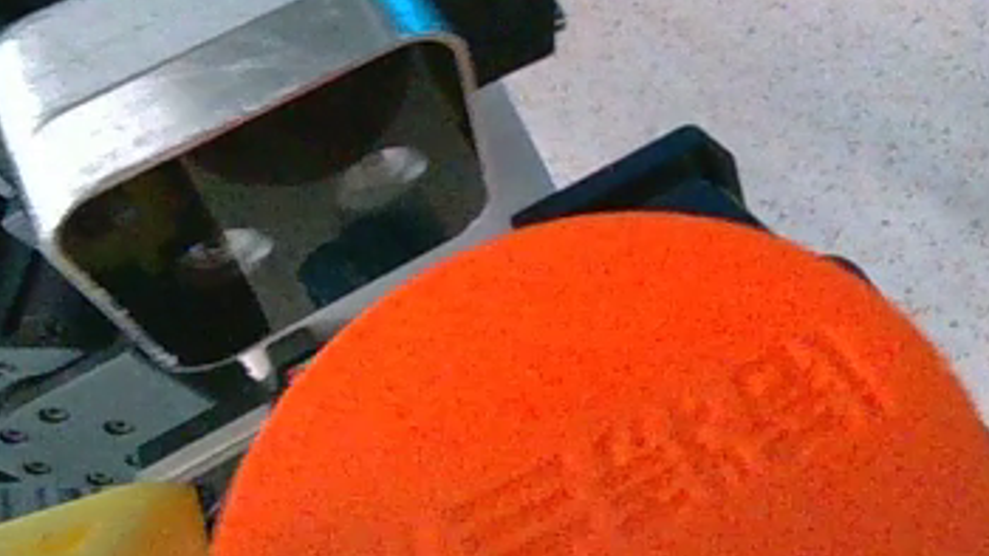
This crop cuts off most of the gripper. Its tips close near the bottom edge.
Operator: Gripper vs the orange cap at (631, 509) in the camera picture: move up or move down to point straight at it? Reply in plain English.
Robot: Nudge it up.
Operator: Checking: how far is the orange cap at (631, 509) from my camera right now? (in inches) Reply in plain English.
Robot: Around 3 in.
